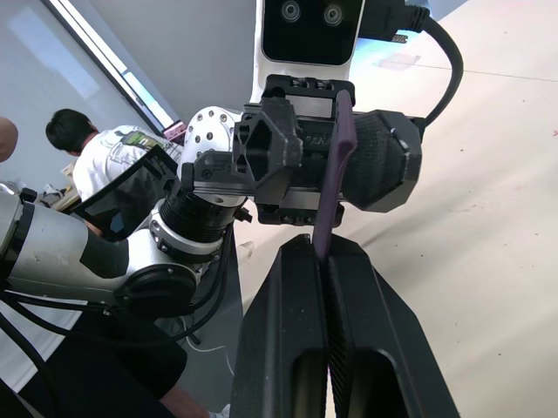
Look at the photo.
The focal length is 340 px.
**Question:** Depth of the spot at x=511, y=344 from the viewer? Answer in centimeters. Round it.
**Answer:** 19 cm.

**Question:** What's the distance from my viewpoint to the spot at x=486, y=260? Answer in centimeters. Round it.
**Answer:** 24 cm.

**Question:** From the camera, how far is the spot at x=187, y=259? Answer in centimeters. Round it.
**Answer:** 30 cm.

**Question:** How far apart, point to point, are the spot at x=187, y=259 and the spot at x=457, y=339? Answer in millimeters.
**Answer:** 213 mm.

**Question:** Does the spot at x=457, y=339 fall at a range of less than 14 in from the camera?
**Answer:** Yep.

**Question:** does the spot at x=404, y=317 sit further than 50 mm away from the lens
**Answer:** Yep.

